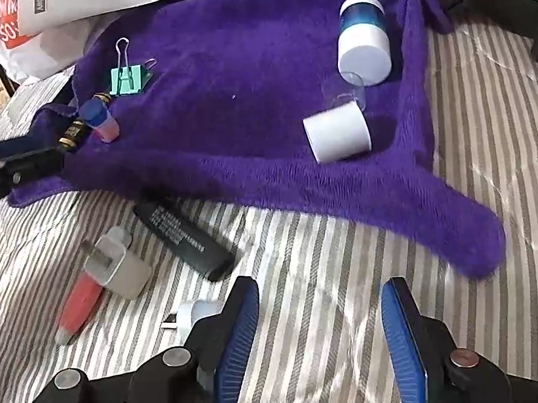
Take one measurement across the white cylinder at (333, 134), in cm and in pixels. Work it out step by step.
True size ~ 3.2 cm
Endpoints: (309, 143), (366, 123)
Size in the image = sqrt((366 - 309)**2 + (143 - 123)**2) = 60 px
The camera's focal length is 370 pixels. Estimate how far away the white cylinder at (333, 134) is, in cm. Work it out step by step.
Distance = focal length * true size / size in the image = 370 * 3.2 / 60 = 19.7 cm
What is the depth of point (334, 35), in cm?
28.9
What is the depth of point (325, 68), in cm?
26.8
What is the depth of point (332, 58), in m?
0.27
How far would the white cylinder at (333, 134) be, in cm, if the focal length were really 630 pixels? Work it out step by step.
Distance = focal length * true size / size in the image = 630 * 3.2 / 60 = 33.6 cm
